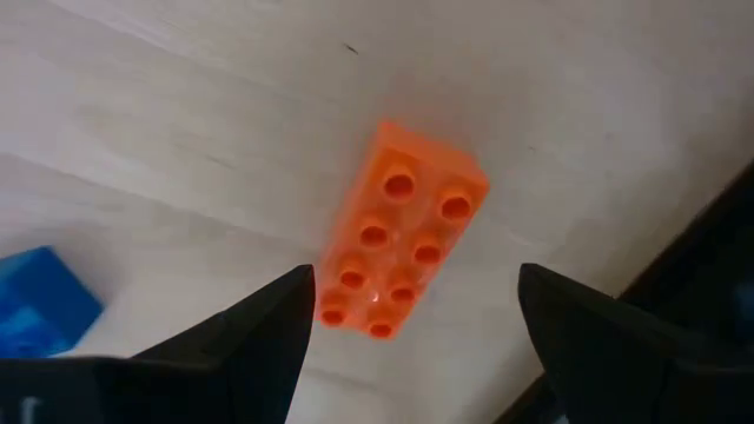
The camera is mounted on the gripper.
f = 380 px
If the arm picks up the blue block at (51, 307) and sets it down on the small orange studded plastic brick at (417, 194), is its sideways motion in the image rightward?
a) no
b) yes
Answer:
b
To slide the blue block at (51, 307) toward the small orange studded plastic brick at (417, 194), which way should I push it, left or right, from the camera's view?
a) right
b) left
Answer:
a
